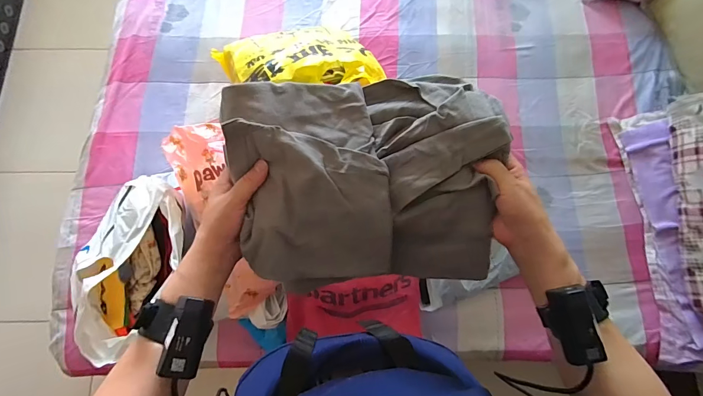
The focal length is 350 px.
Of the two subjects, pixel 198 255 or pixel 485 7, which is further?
pixel 485 7

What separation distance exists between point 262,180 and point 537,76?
101.8cm

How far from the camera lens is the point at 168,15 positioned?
1078 millimetres

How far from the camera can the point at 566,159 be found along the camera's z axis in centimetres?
104.5

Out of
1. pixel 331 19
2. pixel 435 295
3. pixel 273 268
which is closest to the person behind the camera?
pixel 273 268

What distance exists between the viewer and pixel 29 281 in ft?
4.558

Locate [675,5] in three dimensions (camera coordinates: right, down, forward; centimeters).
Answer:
(104.6, -62.3, 112.3)

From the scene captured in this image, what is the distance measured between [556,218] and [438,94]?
0.794 m

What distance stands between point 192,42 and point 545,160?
3.687 feet

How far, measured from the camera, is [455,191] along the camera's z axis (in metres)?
0.397

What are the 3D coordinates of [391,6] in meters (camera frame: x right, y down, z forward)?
(0.129, -0.618, 1.124)

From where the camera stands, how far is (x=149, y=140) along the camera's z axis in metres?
0.952

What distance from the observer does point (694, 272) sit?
0.900 metres

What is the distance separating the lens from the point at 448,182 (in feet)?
1.312

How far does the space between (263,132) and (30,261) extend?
162.1 cm

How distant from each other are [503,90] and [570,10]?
0.389 metres

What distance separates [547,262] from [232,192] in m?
0.345

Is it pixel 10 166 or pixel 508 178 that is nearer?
pixel 508 178

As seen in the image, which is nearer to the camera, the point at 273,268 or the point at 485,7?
the point at 273,268

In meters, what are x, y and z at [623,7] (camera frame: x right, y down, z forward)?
(0.938, -0.657, 1.199)

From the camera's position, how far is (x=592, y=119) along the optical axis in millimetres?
1112

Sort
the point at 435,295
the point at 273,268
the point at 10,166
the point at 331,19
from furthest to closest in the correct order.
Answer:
the point at 10,166, the point at 331,19, the point at 435,295, the point at 273,268

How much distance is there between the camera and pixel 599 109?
1.096m
